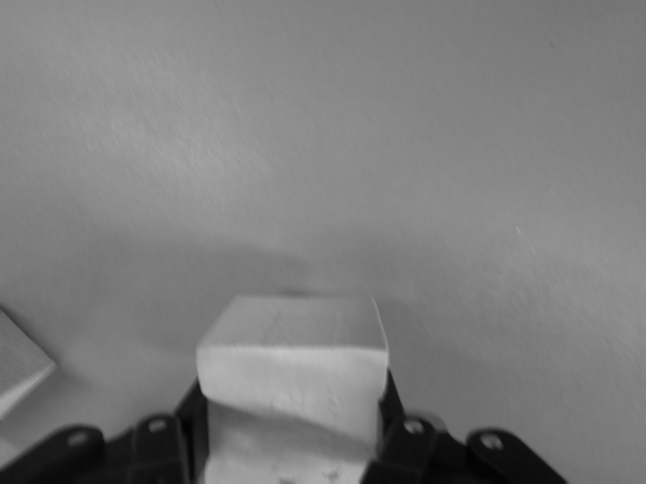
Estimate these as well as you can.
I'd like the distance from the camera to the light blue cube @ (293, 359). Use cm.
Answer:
13.0 cm
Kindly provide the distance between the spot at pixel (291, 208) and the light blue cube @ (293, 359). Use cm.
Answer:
12.0 cm
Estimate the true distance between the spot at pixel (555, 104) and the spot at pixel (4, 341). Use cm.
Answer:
33.5 cm
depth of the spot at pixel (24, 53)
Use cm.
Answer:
22.8 cm
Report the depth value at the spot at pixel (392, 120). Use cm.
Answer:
23.2 cm
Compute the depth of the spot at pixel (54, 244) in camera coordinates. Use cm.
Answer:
23.8 cm
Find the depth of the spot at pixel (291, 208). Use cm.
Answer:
23.6 cm
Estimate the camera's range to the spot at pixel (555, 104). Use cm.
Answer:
23.2 cm
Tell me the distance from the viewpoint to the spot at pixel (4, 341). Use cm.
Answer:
22.9 cm
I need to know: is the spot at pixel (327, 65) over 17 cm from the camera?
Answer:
yep
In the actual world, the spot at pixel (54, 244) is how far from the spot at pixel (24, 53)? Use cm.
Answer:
10.7 cm
